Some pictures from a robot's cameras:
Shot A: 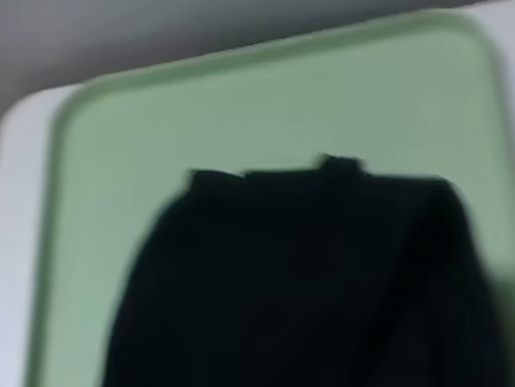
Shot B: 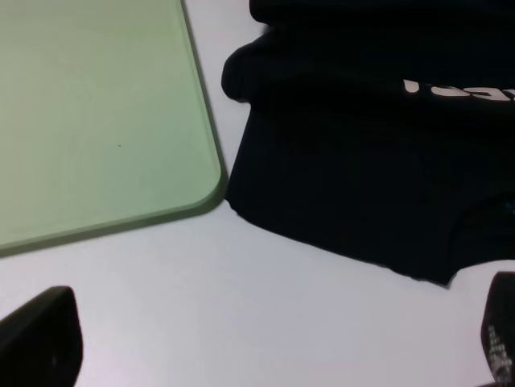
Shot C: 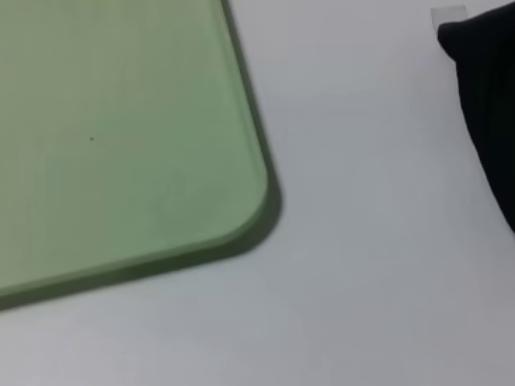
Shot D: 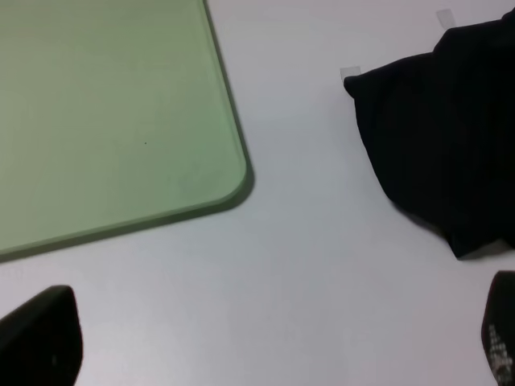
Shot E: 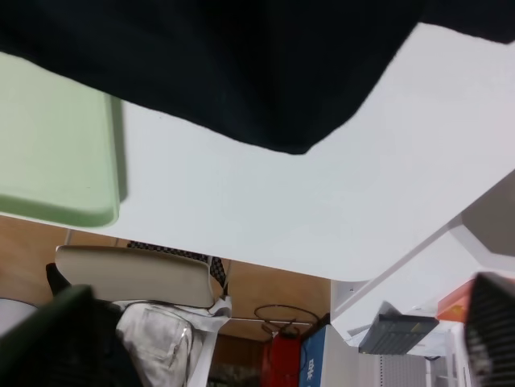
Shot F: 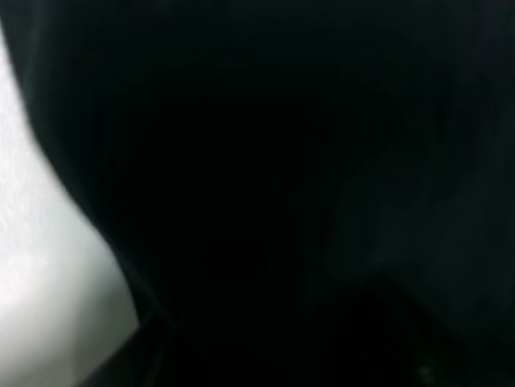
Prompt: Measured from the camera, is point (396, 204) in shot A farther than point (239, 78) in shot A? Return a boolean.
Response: false

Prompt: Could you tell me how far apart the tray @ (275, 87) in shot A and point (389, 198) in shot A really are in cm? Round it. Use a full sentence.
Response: Taking depth into account, the tray @ (275, 87) in shot A and point (389, 198) in shot A are 15 cm apart.

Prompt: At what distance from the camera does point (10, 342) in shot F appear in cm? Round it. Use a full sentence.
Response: Point (10, 342) in shot F is at a depth of 12 cm.

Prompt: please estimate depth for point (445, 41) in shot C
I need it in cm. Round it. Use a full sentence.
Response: The scene depth at point (445, 41) in shot C is 43 cm.

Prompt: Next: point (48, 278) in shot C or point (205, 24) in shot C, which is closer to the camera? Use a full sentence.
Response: Depth-wise, of point (48, 278) in shot C and point (205, 24) in shot C, the nearer is point (48, 278) in shot C.

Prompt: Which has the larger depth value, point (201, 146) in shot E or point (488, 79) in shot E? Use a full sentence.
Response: Between point (201, 146) in shot E and point (488, 79) in shot E, the one lying at greater depth is point (201, 146) in shot E.

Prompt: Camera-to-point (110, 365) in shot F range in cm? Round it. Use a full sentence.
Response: Point (110, 365) in shot F sits 9 cm from the camera.

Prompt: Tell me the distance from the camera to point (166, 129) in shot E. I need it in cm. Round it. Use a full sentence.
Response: From the lens, point (166, 129) in shot E is about 30 cm away.

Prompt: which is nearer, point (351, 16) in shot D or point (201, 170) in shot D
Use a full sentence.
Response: Looking at point (351, 16) in shot D and point (201, 170) in shot D, what sits nearer the lens is point (201, 170) in shot D.

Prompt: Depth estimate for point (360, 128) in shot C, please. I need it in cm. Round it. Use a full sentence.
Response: The distance between the lens and point (360, 128) in shot C is 43 cm.

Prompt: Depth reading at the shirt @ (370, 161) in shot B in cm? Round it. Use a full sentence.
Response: From where the picture was taken, the shirt @ (370, 161) in shot B is about 42 cm away.

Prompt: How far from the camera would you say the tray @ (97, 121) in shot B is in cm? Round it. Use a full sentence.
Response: Seen from the camera, the tray @ (97, 121) in shot B lies at a depth of 44 cm.

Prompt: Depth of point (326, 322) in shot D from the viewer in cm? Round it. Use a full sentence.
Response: The estimated depth of point (326, 322) in shot D from the camera is 36 cm.

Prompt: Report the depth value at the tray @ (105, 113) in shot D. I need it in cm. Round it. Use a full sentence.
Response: The estimated depth of the tray @ (105, 113) in shot D from the camera is 44 cm.

